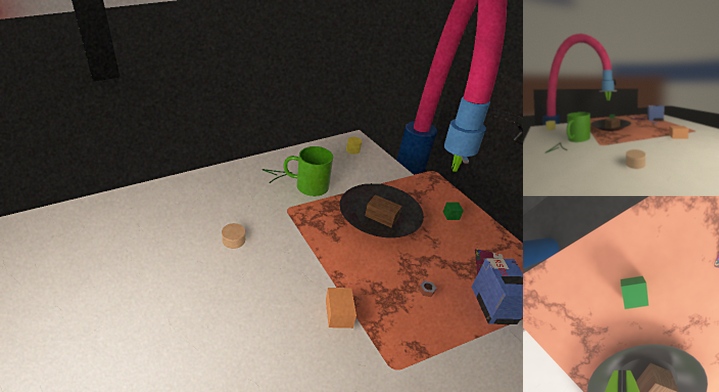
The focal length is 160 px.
Find the distance between the block at x=634, y=292 and the camera. (in inches) Round it.
Answer:
around 7 inches
Work out how far the plate at x=657, y=356 is from the camera's viewpoint. (in inches) Round it.
Answer:
around 10 inches
Can you see whether the point at x=563, y=215 or the point at x=576, y=318 is farther from the camera?
Answer:
the point at x=563, y=215
Can you tell if the point at x=569, y=362 is more than 24 inches away from the camera? Yes or no?
Answer:
no
